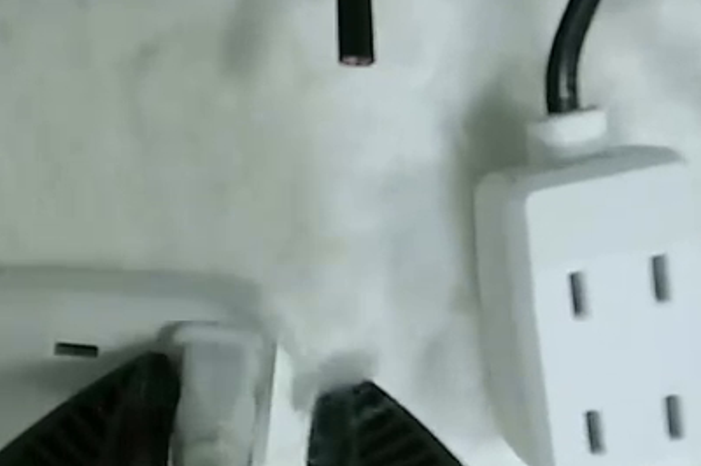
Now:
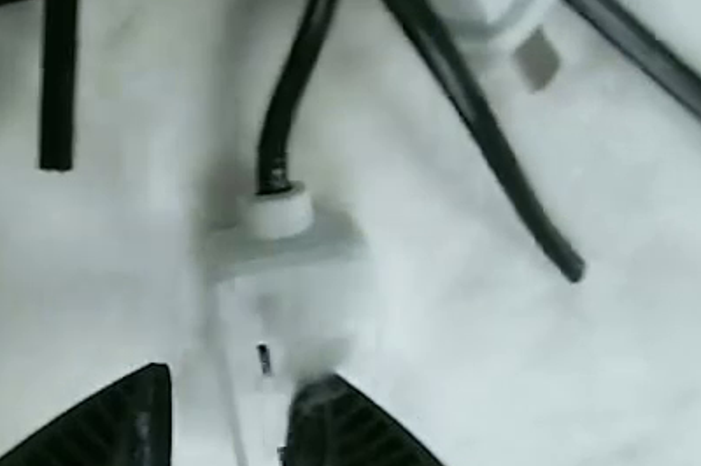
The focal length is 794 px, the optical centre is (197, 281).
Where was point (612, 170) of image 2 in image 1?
out of view
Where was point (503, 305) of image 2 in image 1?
out of view
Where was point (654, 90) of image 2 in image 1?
out of view
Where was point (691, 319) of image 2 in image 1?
out of view
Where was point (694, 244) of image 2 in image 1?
out of view
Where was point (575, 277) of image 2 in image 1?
out of view
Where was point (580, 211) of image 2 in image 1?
out of view
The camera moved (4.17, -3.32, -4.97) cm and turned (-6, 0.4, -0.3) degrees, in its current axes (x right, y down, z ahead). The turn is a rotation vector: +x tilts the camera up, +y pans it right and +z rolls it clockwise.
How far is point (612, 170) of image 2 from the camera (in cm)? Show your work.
In image 1: out of view, so can't triangulate
Depth by eye ≈ 14.6 cm
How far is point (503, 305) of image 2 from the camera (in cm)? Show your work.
In image 1: out of view, so can't triangulate
Depth by eye ≈ 15.7 cm
